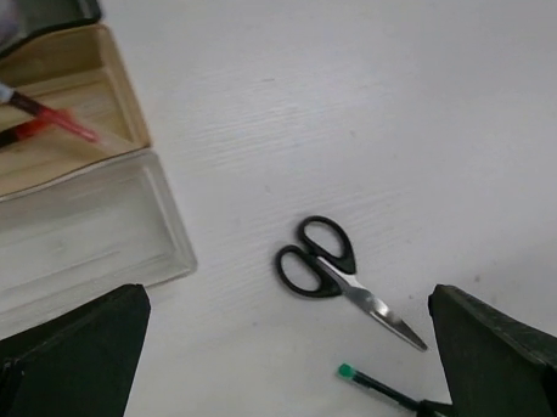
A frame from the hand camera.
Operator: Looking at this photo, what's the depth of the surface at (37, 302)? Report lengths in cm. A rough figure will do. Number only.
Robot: 33
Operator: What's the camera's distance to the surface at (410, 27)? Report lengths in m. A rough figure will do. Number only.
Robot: 0.43
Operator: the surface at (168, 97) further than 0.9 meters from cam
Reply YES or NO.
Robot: NO
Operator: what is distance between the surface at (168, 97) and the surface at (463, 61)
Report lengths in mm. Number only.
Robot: 268
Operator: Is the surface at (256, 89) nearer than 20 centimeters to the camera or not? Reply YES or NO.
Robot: NO
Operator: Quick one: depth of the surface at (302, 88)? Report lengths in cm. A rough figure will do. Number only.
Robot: 39
